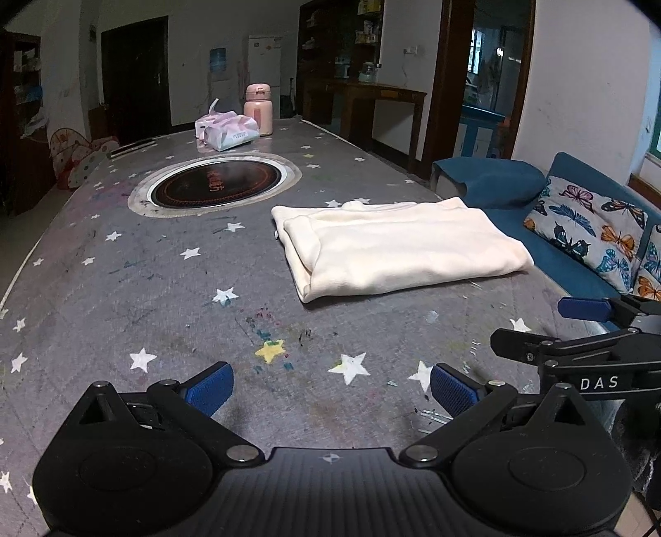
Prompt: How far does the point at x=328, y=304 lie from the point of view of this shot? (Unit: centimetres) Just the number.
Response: 26.4

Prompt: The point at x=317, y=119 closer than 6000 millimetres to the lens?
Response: yes

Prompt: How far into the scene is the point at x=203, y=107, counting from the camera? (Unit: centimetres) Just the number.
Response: 375.4

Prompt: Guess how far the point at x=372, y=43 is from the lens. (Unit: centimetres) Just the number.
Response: 248.7

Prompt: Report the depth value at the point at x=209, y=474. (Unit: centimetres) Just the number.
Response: 5.0

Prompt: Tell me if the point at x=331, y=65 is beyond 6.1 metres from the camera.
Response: no

